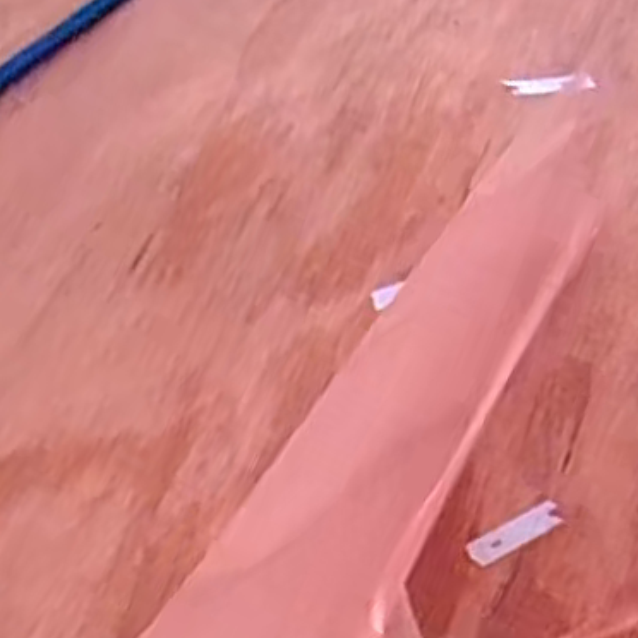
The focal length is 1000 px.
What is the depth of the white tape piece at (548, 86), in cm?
67.0
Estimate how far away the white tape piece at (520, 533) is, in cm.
48.6
